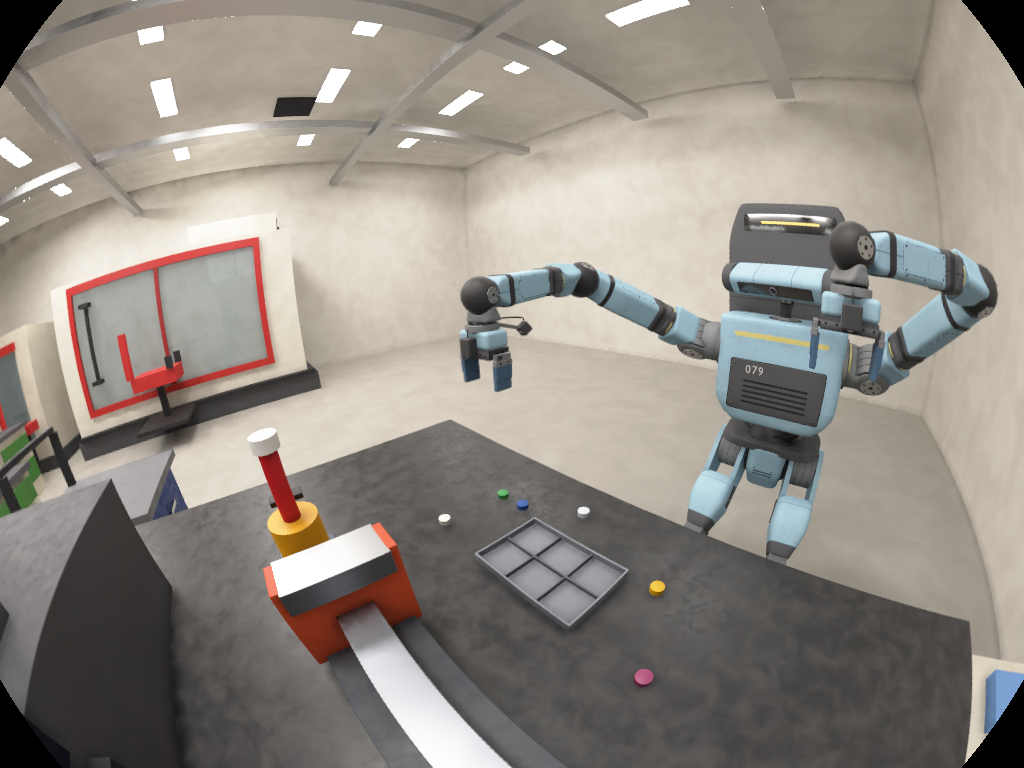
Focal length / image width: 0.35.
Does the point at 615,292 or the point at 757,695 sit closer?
the point at 757,695

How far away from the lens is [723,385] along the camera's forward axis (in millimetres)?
912

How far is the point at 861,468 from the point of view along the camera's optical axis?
1.86 metres

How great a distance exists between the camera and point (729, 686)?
0.976 ft

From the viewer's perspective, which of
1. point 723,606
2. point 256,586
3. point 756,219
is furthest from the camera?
point 756,219

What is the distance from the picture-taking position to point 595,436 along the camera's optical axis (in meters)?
3.04

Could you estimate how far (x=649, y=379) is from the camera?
444.0 cm

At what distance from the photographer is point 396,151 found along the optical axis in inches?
232.54

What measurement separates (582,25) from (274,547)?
15.359 feet

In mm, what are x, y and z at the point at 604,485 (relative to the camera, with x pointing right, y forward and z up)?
(634, 2320, -695)

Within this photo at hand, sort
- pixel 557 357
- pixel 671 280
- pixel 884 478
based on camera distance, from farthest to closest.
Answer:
pixel 557 357 > pixel 671 280 > pixel 884 478

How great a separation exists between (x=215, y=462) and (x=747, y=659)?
13.767 ft

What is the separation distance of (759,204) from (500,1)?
3.36 m

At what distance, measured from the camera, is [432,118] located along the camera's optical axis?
15.263 feet

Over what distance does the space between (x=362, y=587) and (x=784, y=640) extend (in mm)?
629

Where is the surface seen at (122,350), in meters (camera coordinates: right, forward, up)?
(-4.742, 2.441, 0.408)

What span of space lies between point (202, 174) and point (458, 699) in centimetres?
797.7

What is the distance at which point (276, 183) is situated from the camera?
505.3 centimetres

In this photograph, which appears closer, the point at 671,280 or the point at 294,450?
the point at 294,450

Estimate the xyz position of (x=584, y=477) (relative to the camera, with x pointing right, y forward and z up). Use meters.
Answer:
(0.516, 2.441, -0.665)

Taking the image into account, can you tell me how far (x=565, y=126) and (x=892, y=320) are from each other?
19.849ft

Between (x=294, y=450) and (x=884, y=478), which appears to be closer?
(x=884, y=478)

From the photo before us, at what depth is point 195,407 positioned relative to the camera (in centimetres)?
370.9
